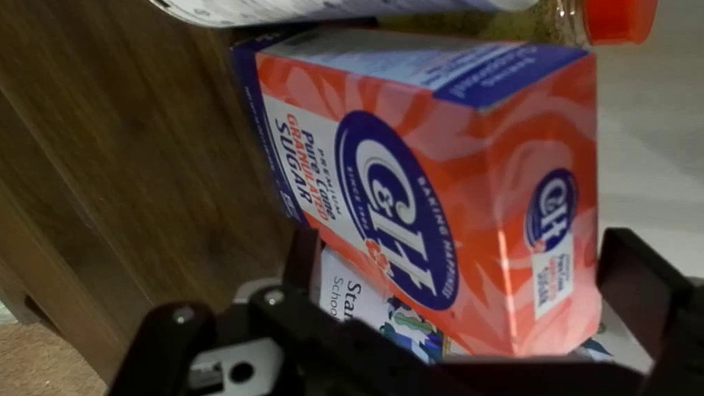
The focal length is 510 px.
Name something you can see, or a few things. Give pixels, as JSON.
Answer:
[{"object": "red sugar box", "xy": [429, 192]}]

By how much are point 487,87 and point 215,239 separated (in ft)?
0.56

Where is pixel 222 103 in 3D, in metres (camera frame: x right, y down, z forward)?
(-0.062, -0.045, 0.244)

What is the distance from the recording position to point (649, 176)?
49.0 cm

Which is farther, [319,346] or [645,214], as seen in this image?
[645,214]

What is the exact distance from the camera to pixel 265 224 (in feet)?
0.91

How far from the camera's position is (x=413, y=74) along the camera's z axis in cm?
14.7

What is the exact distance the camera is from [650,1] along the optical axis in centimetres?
24.6

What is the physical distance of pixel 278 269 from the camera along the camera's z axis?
0.29 m

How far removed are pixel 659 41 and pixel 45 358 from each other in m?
1.39

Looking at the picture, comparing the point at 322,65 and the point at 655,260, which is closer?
the point at 655,260

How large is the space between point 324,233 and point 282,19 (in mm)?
104

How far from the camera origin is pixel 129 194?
218 mm

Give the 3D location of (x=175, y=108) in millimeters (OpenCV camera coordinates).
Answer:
(-78, -40, 227)

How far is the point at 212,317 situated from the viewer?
11.0cm

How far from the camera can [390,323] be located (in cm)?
25.5

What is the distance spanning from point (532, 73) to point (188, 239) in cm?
17.6

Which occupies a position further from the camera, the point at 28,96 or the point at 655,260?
the point at 28,96
